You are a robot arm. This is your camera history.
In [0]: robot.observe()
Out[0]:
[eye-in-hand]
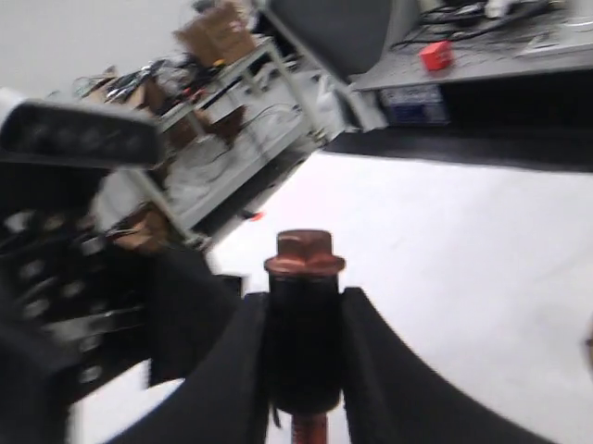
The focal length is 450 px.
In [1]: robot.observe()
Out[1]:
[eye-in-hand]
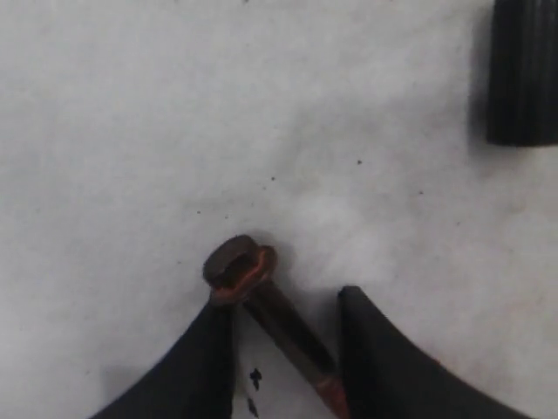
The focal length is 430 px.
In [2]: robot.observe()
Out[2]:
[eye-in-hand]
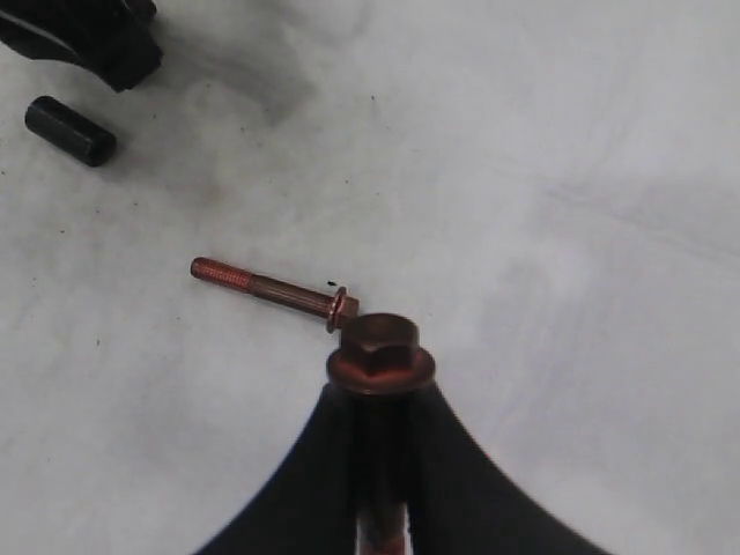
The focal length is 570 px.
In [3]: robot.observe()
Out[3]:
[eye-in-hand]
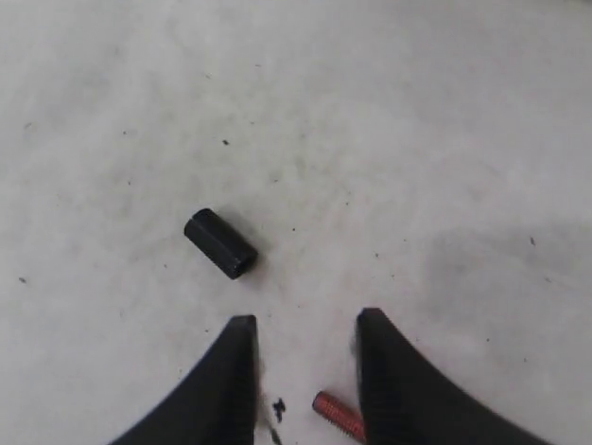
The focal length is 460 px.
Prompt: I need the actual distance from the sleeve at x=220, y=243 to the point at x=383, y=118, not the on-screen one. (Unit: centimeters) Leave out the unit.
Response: 10

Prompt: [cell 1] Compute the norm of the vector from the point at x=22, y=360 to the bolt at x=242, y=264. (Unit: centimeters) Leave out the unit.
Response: 8

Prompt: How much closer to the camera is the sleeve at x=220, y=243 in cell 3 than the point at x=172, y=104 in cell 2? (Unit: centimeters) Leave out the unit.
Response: 4

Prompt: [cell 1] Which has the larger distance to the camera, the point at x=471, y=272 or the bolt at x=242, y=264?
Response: point at x=471, y=272

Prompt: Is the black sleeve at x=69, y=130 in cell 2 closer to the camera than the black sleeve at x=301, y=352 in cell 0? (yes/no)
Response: no

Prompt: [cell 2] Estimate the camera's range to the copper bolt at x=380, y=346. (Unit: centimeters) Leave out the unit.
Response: 9

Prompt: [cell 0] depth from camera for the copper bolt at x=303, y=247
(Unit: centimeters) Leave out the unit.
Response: 11

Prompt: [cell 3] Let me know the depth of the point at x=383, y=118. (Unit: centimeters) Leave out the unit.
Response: 22

